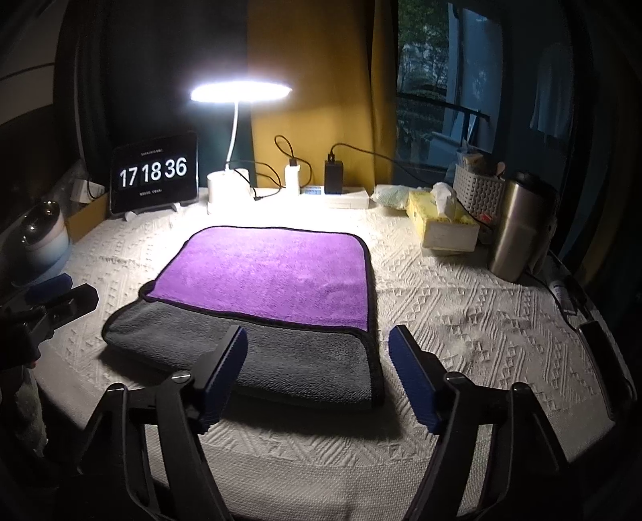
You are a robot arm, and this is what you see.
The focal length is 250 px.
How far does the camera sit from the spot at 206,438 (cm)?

15.3

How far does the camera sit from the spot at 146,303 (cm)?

25.8

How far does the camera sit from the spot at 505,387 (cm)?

17.8

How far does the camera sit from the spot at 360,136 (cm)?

47.5

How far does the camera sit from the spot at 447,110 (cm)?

198.3

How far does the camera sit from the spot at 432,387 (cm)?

6.7

